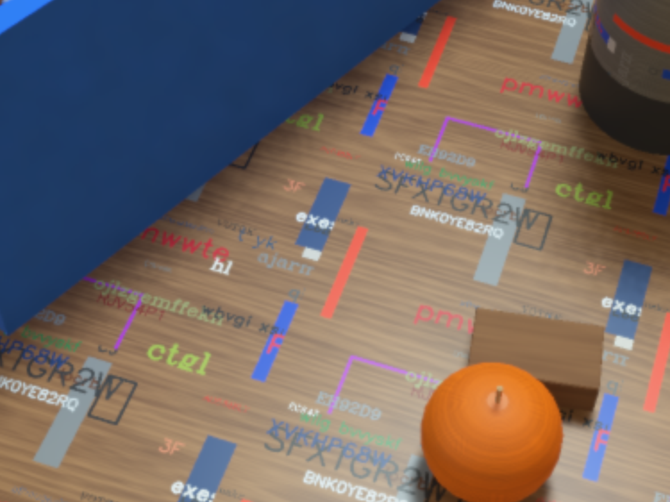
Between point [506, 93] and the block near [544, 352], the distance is 176 millimetres.
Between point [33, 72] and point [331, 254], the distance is 184 millimetres.
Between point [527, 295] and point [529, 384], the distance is 95 millimetres.
